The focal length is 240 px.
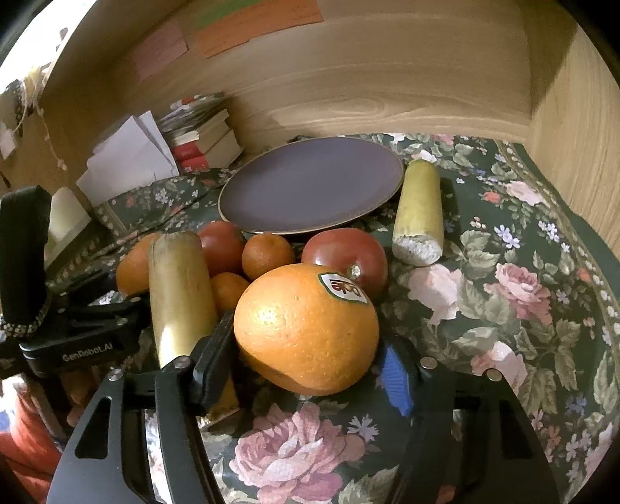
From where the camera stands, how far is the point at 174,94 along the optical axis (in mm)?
337

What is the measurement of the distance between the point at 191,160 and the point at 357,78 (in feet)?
0.93

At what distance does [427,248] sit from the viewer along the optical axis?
5.38 inches

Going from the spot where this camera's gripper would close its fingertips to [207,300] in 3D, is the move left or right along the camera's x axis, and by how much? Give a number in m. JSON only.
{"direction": "left", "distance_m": 0.050}

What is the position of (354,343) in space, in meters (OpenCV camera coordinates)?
(0.018, 0.030, 0.078)

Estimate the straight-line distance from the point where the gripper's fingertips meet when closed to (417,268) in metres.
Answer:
0.09

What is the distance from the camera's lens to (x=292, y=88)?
30.4 cm

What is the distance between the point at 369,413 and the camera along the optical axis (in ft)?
0.30

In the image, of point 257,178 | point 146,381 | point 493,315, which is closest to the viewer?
point 146,381

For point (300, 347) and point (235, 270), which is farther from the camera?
point (235, 270)

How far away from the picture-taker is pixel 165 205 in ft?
1.02

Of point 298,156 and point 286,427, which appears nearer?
point 286,427

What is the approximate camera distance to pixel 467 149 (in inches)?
9.69

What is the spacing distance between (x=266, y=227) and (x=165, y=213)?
0.654 feet

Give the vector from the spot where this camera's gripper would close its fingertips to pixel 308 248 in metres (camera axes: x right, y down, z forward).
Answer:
(0.002, -0.042, 0.004)

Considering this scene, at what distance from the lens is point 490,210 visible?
0.17 m

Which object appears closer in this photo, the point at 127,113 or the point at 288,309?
the point at 288,309

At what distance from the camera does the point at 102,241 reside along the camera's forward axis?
31.2 centimetres

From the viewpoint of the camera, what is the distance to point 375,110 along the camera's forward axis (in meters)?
0.30

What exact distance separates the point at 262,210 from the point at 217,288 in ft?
0.38

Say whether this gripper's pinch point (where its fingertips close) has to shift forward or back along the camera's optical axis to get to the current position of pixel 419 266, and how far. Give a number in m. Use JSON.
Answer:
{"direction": "forward", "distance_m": 0.022}

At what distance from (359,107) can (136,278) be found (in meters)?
0.35

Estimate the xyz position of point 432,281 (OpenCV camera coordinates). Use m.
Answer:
(0.084, 0.016, 0.139)

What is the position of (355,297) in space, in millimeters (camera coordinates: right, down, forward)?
(19, 15, 86)

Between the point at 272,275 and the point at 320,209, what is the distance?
0.13 meters

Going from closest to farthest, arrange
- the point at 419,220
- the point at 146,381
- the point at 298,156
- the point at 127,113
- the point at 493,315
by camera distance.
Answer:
the point at 146,381 → the point at 493,315 → the point at 419,220 → the point at 298,156 → the point at 127,113

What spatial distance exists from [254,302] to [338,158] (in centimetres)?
23.1
